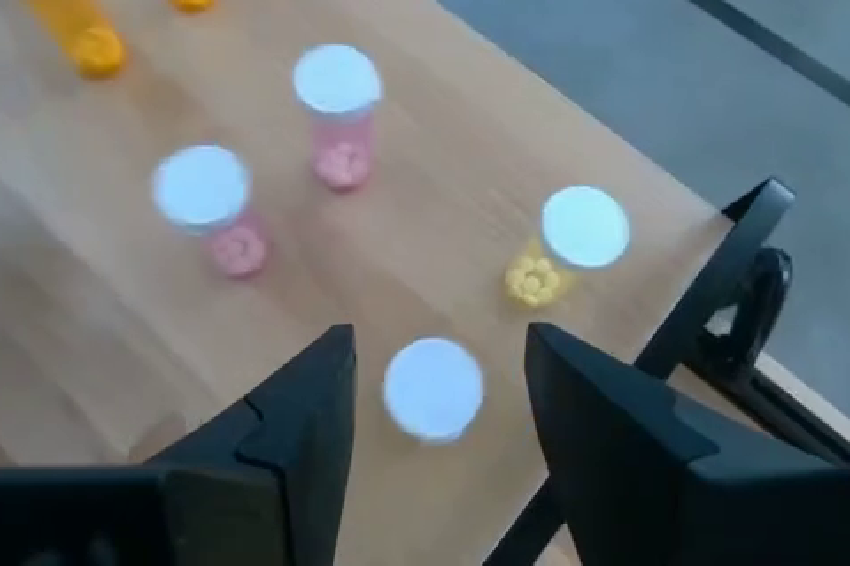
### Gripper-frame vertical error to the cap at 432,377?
It's 32 mm down.

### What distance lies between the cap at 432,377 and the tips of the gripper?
I'd put it at 49 mm.

